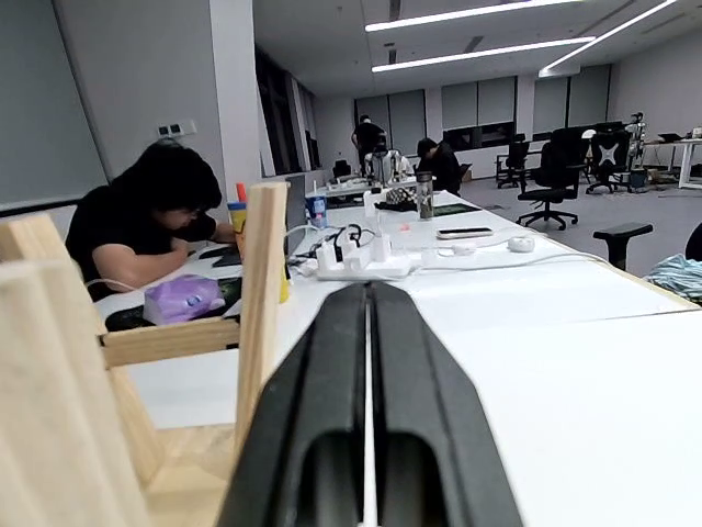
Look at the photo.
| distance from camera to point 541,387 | 348 mm |
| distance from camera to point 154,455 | 297 mm |
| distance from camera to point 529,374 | 371 mm |
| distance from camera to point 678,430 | 273 mm |
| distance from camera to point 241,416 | 211 mm |
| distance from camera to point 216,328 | 223 mm |
